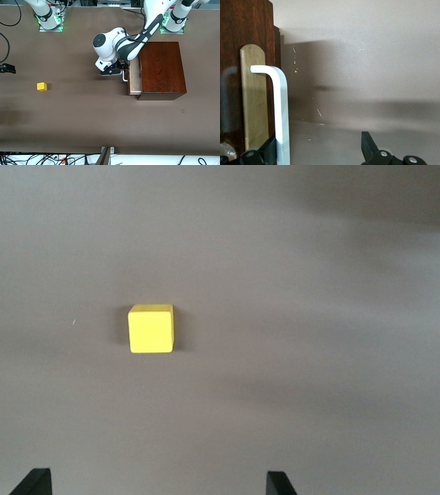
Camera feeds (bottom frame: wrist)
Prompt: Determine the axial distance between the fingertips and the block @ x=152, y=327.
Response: 26.6 centimeters

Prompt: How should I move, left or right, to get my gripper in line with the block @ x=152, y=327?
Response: left

